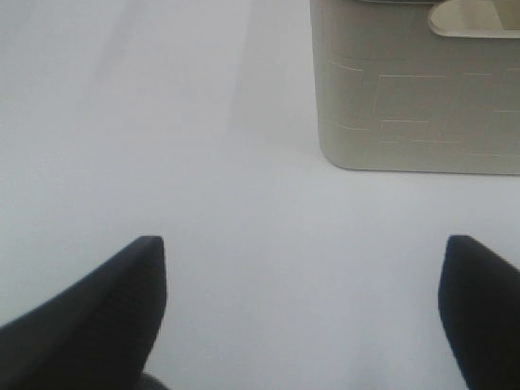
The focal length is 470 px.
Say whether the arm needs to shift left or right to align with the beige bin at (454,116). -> Right, I think.
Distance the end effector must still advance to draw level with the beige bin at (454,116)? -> Something like 0.244 meters.
